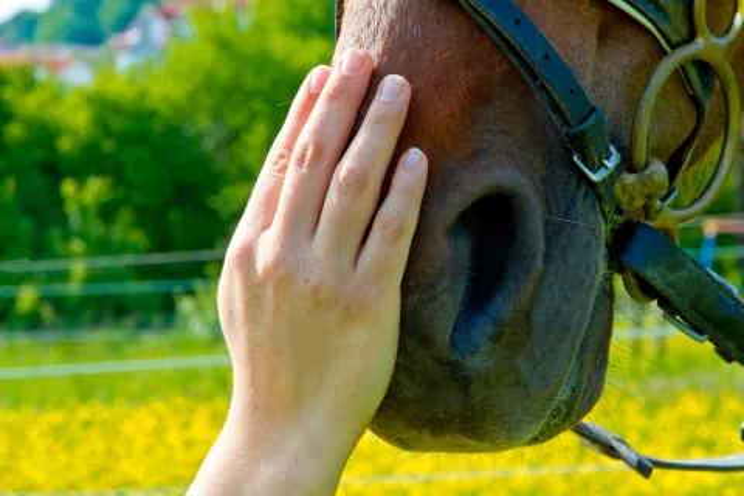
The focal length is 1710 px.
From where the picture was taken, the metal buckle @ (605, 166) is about 0.779 metres away.
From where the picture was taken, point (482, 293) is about 0.743 metres away.
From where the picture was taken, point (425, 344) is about 0.733 metres away.
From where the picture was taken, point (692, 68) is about 0.824 metres away.
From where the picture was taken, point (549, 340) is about 0.758 metres away.
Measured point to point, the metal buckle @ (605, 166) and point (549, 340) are 0.085 metres apart.
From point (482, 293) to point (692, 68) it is 0.170 metres.
